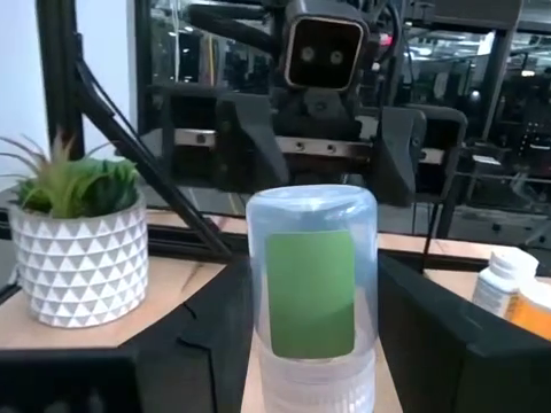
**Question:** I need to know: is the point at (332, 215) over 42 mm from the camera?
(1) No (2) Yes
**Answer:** (2)

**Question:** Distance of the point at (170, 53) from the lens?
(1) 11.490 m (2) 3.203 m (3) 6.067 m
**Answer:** (2)

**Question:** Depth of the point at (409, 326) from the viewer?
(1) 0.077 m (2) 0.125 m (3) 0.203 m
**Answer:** (1)

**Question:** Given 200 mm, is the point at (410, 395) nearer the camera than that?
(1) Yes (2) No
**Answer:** (1)

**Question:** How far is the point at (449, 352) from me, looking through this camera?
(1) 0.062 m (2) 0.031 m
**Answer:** (1)

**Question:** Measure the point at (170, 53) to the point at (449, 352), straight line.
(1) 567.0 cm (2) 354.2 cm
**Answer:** (2)

